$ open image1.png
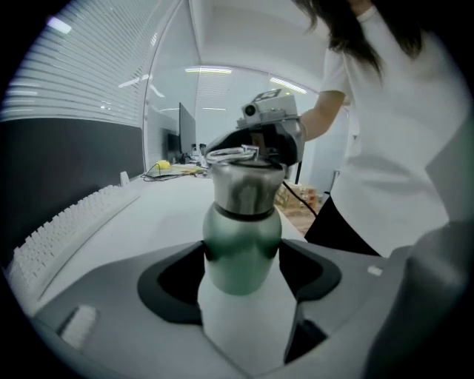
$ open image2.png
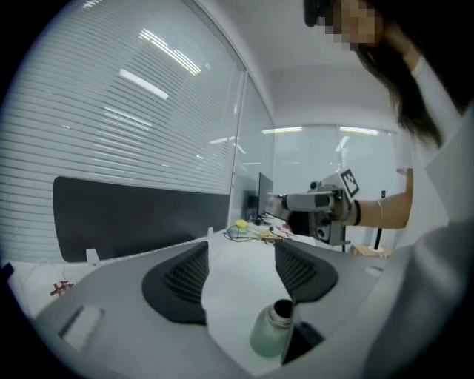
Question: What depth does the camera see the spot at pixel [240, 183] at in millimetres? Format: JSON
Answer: {"result_mm": 925}

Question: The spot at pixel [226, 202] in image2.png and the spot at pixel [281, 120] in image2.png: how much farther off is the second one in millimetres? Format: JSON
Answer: {"result_mm": 954}

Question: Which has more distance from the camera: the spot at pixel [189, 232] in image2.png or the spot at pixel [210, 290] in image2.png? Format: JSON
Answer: {"result": "spot at pixel [189, 232] in image2.png"}

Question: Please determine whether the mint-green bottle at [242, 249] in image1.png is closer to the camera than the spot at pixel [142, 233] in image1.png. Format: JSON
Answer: {"result": true}

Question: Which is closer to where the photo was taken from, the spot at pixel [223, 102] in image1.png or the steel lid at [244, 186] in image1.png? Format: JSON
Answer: {"result": "steel lid at [244, 186] in image1.png"}

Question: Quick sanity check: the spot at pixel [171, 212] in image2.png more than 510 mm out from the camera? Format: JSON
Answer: {"result": false}

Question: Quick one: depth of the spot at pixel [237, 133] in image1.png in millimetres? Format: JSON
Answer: {"result_mm": 150}

